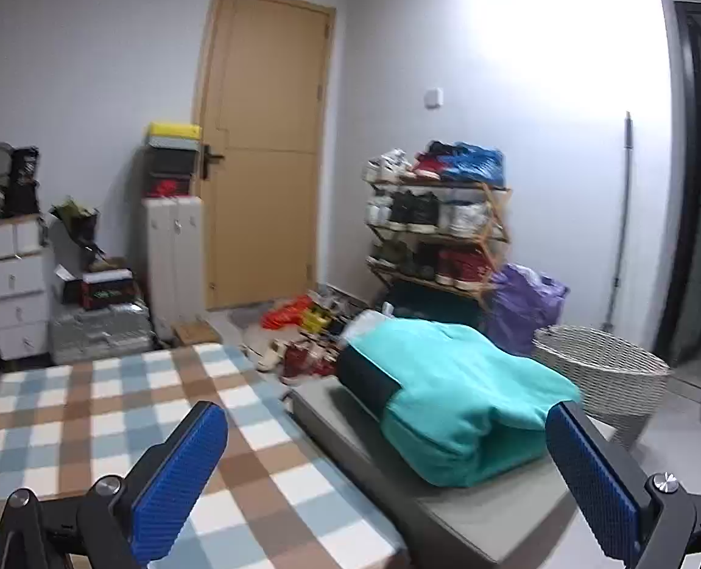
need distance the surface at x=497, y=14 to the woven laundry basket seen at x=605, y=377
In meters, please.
1.400
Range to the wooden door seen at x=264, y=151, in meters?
1.953
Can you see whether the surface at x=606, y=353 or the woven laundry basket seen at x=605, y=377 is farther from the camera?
surface at x=606, y=353
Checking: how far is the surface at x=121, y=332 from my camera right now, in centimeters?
116.3
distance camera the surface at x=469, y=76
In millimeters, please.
1325
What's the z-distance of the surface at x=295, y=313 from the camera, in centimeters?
187.6
